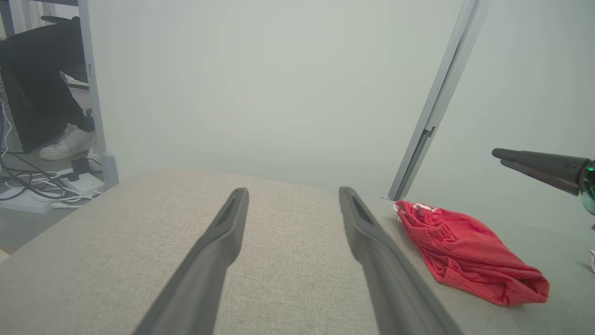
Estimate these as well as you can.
Operator: Check whether the distance from the camera to the garment located at column 464, row 251 exceeds 100 millimeters. (yes/no)
Robot: yes
Operator: The point at column 98, row 311: more than 80 millimeters from the lens or not? (yes/no)
Robot: yes
Operator: Looking at this photo, would you say the point at column 277, row 66 is nearer to the camera than the point at column 136, row 312? (yes/no)
Robot: no
Operator: In this picture, how far from the camera is the point at column 64, row 88? (in millimeters)
Robot: about 1104 millimeters
Operator: Judging from the image, how far is the point at column 491, row 23 from the garment located at column 464, row 251? (in millimeters)
Robot: about 663 millimeters
Operator: distance from camera to the point at column 138, row 36? (in millimeters)
Robot: about 575 millimeters
